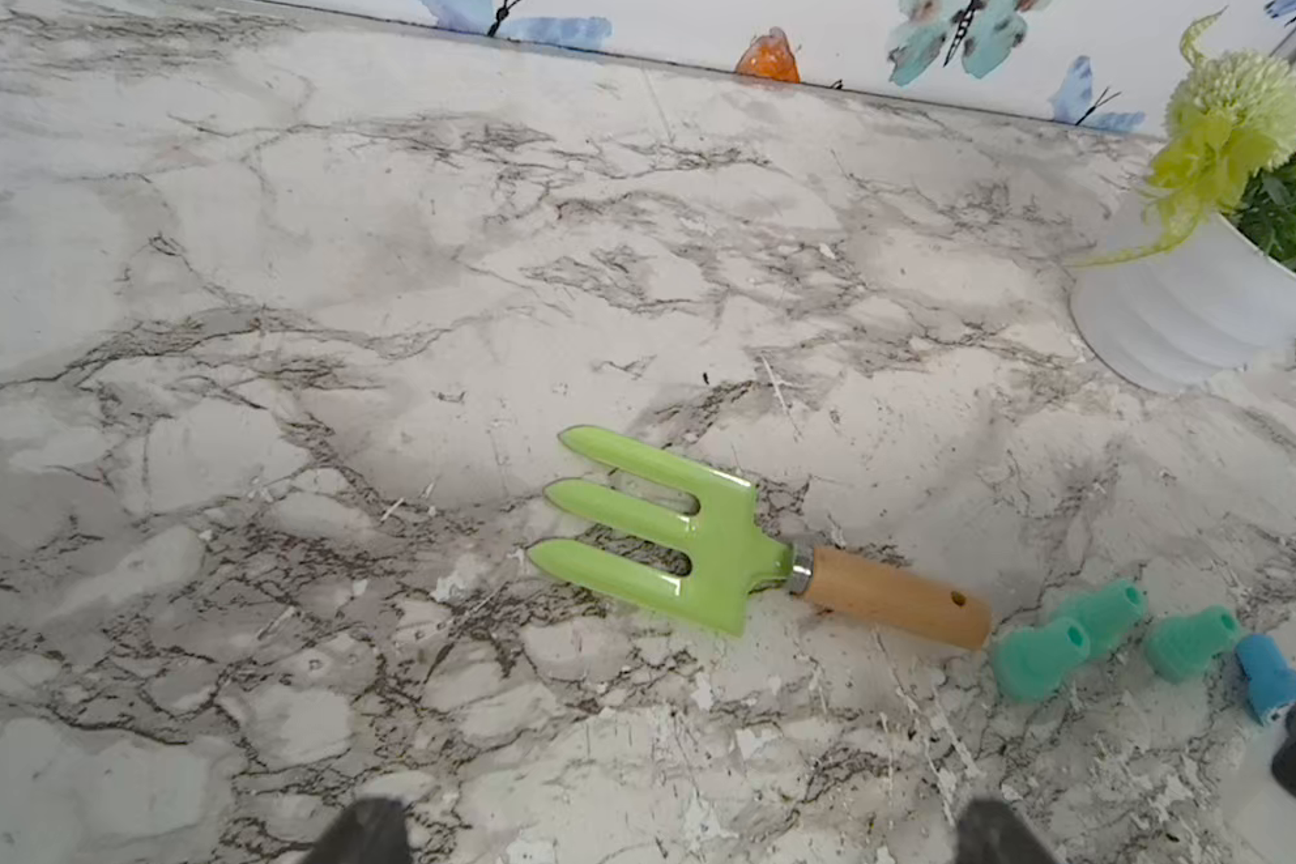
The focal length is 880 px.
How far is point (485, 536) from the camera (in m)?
0.33
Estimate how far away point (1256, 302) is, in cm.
48.0
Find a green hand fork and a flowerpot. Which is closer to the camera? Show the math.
Green hand fork: pixel (740, 561), depth ≈ 36.0 cm
Flowerpot: pixel (1201, 305), depth ≈ 49.3 cm
Depths: 36.0 < 49.3
Closer to the camera: green hand fork
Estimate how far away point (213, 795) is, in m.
0.26
